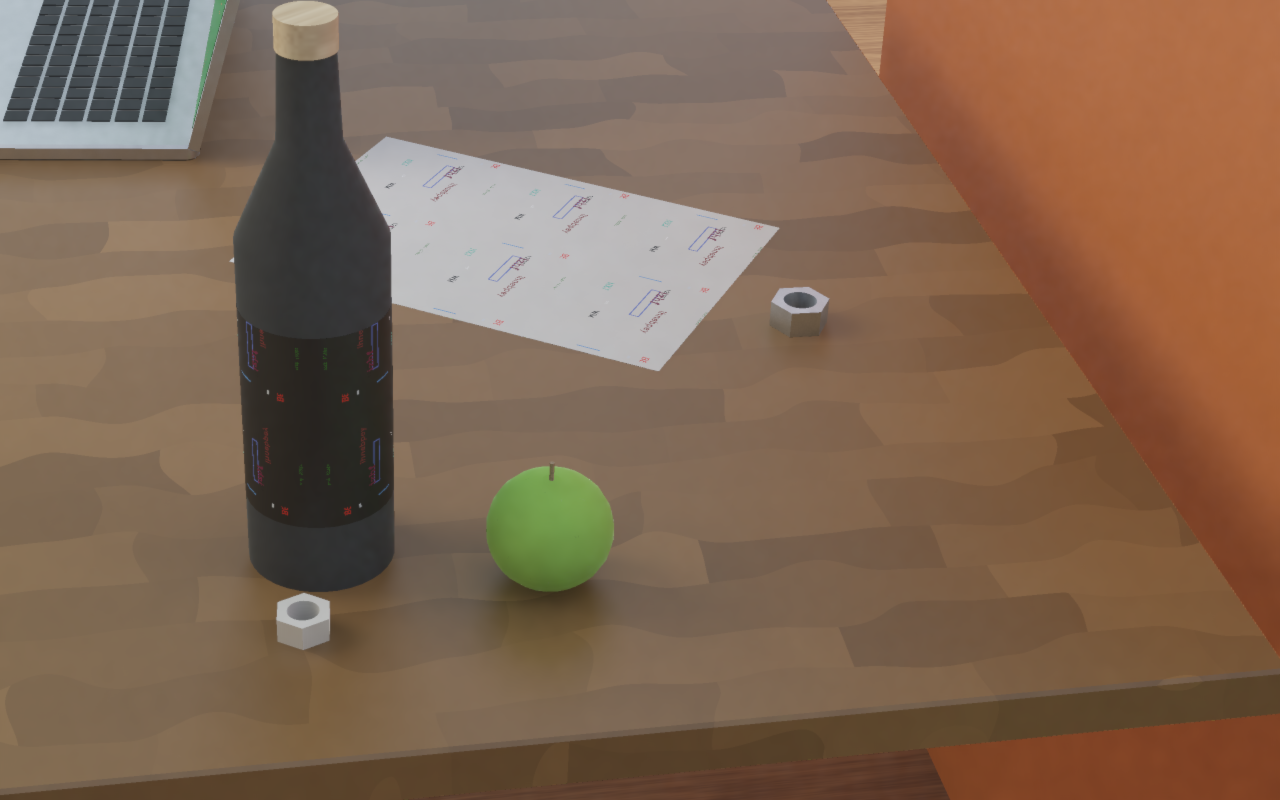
Q1. delta depth the laptop located at (109, 77) vs the nut located at (303, 621) (meters)? A rough figure will do.
A1. About 0.5 m.

Q2. I want to know how far the spot at pixel (381, 382) is from the camera. Report lengths in meters. A rough figure will do.
A2. It's roughly 1.2 m from the lens.

Q3. If you measured straight from the laptop located at (109, 77) to the nut located at (303, 621) with a ruler, what would you get (meters)? A rough figure will do.
A3. About 0.7 m.

Q4. Tell me the distance between the camera and the spot at pixel (1192, 167). Report lengths in meters. A rough figure will do.
A4. The camera is 1.5 m from the spot at pixel (1192, 167).

Q5. Between the spot at pixel (606, 639) and the spot at pixel (896, 293), which is at greater depth?
A5. It would be the spot at pixel (896, 293).

Q6. How much distance separates the camera from the spot at pixel (547, 409) (meters)? A rough figure will do.
A6. Approximately 1.4 m.

Q7. i need the depth for the spot at pixel (379, 461)
Report lengths in meters. A rough figure will do.
A7. 1.2 m from the camera.

